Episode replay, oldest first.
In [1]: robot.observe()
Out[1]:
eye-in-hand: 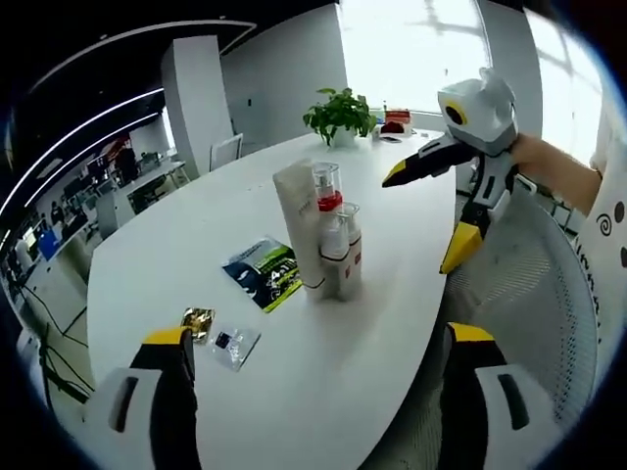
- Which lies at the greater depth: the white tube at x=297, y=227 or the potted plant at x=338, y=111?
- the potted plant
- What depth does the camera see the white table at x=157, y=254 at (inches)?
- about 16.8 inches
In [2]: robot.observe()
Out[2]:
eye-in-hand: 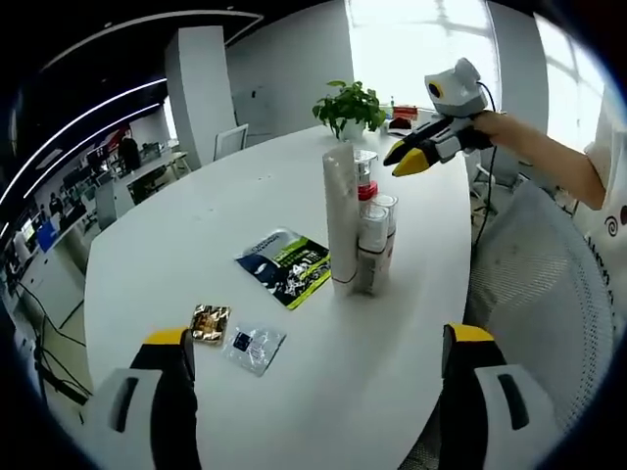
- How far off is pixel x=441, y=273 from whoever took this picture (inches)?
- about 10.7 inches
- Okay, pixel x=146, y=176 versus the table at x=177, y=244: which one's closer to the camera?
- the table at x=177, y=244
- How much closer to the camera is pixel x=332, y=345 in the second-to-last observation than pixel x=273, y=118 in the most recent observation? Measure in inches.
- 102.2 inches
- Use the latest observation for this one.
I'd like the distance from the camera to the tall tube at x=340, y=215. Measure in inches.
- about 7.3 inches
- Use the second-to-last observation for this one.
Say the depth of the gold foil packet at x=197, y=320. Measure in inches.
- about 10.4 inches
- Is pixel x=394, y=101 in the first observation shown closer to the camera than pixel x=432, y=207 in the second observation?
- nope
